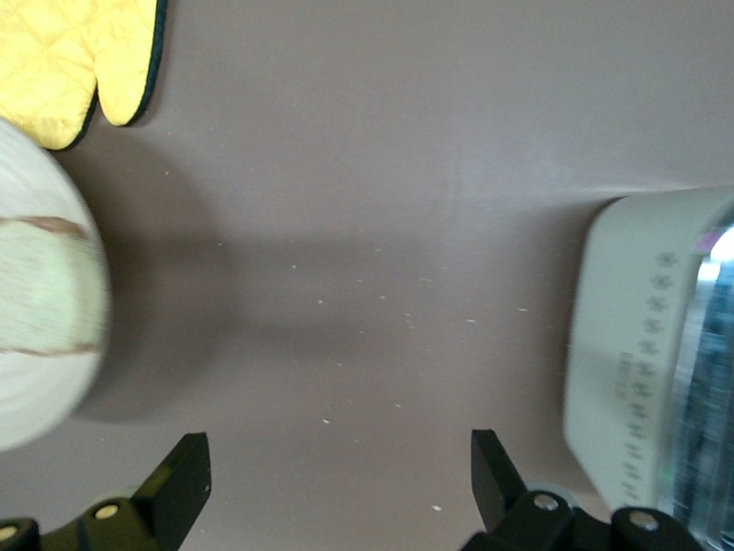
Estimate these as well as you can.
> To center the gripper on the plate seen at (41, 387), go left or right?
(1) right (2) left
(2) left
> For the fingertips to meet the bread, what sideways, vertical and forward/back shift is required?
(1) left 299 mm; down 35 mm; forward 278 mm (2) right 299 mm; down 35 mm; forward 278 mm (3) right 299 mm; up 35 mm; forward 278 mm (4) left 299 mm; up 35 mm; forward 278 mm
(4) left 299 mm; up 35 mm; forward 278 mm
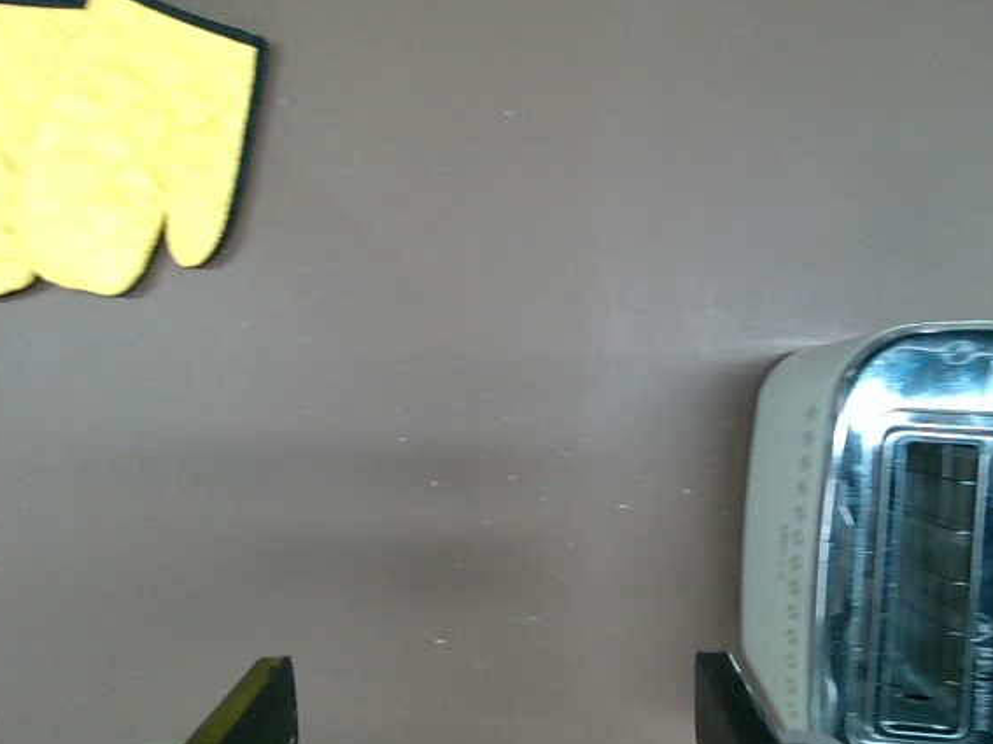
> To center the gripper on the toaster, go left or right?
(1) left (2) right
(2) right
